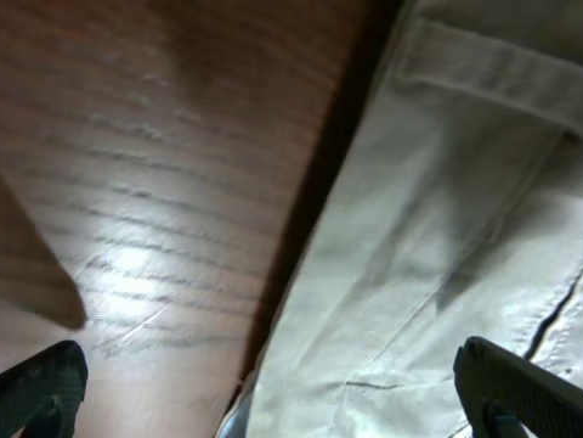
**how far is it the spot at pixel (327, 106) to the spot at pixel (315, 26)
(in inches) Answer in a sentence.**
It's about 0.7 in.

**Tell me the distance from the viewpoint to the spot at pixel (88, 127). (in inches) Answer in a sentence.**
The camera is 3.0 in from the spot at pixel (88, 127).

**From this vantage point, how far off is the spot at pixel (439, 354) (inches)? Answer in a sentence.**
It's 5.9 in away.

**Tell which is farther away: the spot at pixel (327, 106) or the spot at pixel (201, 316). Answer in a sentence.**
The spot at pixel (201, 316) is further away.

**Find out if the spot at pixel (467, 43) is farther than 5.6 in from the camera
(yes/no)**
no

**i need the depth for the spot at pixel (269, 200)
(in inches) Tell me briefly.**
Somewhere near 4.0 in.

